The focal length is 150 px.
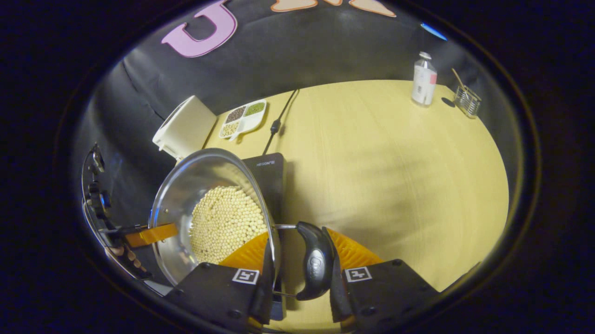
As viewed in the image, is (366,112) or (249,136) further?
(249,136)

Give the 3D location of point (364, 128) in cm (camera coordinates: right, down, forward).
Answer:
(14.2, -10.3, 28.5)

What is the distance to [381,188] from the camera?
21.7 centimetres

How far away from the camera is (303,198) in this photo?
251 mm

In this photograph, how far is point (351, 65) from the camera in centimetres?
32.6

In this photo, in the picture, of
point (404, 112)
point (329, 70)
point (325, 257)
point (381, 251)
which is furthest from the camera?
point (329, 70)

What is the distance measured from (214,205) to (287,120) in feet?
0.931

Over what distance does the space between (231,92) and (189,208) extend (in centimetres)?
43.6

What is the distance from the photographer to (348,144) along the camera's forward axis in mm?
277

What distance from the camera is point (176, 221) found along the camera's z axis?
7.56 inches

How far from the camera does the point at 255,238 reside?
122mm

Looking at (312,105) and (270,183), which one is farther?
(312,105)

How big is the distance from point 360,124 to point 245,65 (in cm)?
38.6

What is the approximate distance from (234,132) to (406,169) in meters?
0.413

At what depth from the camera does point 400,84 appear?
0.325 metres

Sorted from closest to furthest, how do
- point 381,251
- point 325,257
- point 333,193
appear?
point 325,257, point 381,251, point 333,193

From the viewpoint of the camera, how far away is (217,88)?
0.380 m

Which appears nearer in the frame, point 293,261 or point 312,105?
point 293,261

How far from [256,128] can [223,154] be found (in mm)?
237

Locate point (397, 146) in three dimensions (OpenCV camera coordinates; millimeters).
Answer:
(194, -53, 241)

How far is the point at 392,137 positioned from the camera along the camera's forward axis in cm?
25.4

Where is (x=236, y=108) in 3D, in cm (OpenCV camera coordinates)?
(-22.9, -26.4, 47.7)

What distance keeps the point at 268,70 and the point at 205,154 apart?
36.7cm
